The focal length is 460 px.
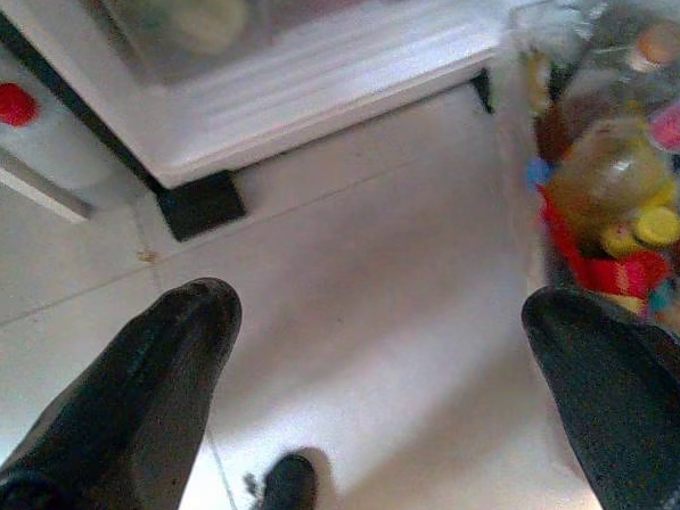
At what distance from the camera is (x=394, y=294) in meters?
0.663

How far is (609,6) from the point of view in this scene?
1.667 feet

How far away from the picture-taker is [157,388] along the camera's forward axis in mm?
65

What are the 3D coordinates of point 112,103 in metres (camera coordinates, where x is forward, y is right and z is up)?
(0.470, -0.232, 0.155)

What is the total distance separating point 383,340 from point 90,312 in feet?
1.380

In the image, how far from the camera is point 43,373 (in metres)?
0.650

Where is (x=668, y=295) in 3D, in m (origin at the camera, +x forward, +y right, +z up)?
(0.422, 0.305, -0.038)

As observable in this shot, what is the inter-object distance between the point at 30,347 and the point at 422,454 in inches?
22.48

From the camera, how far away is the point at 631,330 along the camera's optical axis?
7.2cm

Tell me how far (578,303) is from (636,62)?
44.2cm

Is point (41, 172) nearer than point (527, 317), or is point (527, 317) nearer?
point (527, 317)

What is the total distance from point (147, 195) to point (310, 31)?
33.9 cm

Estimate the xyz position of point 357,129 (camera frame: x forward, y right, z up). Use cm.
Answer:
(71.3, 2.7, 19.5)

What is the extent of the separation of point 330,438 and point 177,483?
22.99 inches

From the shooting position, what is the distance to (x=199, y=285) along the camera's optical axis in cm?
9.4

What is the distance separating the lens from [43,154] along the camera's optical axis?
534 millimetres

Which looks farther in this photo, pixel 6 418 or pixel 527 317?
pixel 6 418

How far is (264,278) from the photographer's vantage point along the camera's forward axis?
2.187 feet

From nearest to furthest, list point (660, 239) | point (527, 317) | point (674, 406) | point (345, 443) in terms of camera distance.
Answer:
point (674, 406) < point (527, 317) < point (660, 239) < point (345, 443)

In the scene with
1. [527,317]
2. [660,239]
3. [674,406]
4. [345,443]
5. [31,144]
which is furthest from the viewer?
[345,443]

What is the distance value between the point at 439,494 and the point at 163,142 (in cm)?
58.4

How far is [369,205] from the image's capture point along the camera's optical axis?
690 mm

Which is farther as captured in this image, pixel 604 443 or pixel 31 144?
pixel 31 144
